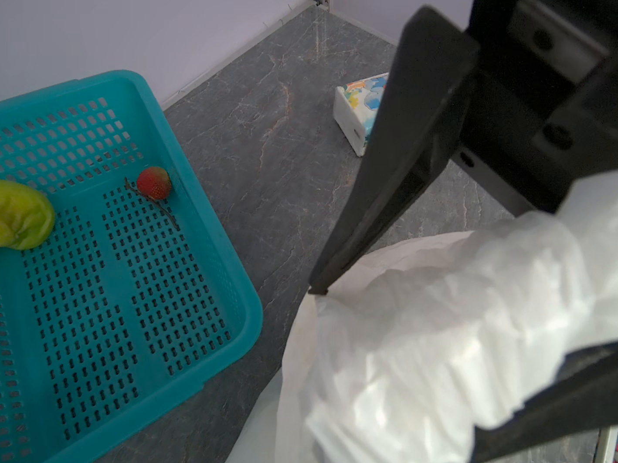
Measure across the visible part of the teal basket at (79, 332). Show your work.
True size ≈ 36.3 cm
Edges: (94, 76), (94, 459)
Size in pixels = 459 − 76 = 383 px
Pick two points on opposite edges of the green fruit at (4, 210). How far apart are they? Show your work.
True size ≈ 7.2 cm
Edges: (0, 246), (9, 181)
Size in pixels = √((9 − 0)² + (246 − 181)²) = 66 px
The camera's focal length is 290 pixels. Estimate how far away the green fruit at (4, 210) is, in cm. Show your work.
Distance = focal length × true size / size in pixels = 290 × 7.2 / 66 = 31.6 cm
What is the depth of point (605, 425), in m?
0.063
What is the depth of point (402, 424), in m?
0.053
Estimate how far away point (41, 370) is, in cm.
30.4
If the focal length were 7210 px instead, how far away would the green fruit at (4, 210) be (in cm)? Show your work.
Distance = focal length × true size / size in pixels = 7210 × 7.2 / 66 = 786.5 cm
